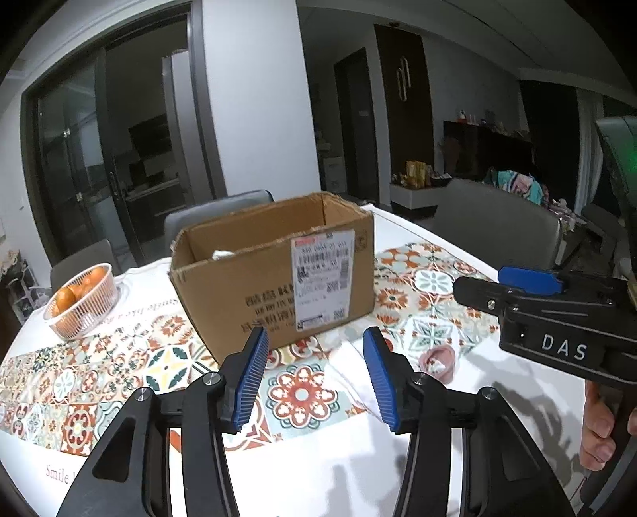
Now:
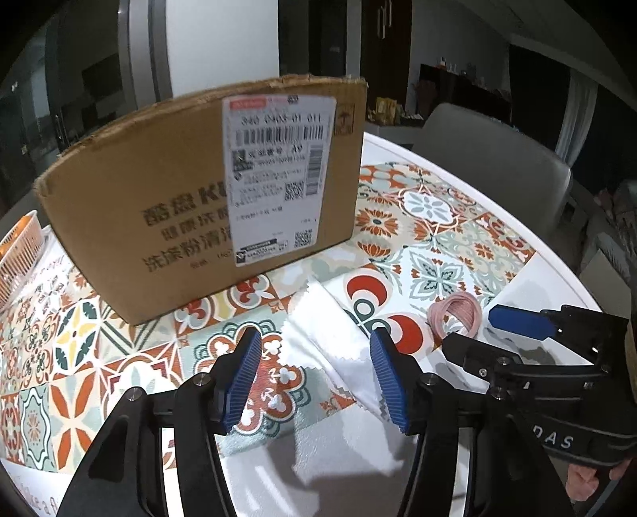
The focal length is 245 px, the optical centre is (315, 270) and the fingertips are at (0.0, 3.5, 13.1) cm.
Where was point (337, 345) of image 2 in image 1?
[357, 378]
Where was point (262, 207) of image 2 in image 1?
[313, 297]
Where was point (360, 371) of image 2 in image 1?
[370, 392]
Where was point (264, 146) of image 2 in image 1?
[314, 264]
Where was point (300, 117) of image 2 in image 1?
[334, 245]
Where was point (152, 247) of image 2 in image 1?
[248, 318]
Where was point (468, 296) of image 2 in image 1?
[447, 347]
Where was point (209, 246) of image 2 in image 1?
[282, 319]
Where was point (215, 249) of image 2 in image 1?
[285, 320]
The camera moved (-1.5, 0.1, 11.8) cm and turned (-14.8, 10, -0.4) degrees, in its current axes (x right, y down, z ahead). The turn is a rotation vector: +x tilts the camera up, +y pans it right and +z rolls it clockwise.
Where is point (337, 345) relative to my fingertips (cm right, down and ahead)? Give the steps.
Same point in image 1: (357, 378)
Lens distortion: too large to triangulate
Depth by eye ≈ 16.1 cm
Right of the camera ≈ 1.5 cm
Down from the camera ≈ 5.1 cm
From the fingertips = (right, down, depth) − fingertips = (1.5, 5.1, 16.1) − (0.0, 3.5, 13.1) = (1.5, 1.6, 3.0) cm
Between the fingers? no
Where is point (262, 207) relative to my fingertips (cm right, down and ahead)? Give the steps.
Same point in image 1: (313, 297)
Lens distortion: too large to triangulate
Depth by eye ≈ 16.2 cm
Right of the camera ≈ -3.7 cm
Down from the camera ≈ -4.4 cm
From the fingertips = (right, down, depth) − fingertips = (-3.7, -4.4, 16.2) − (0.0, 3.5, 13.1) = (-3.7, -7.9, 3.1) cm
Between the fingers? no
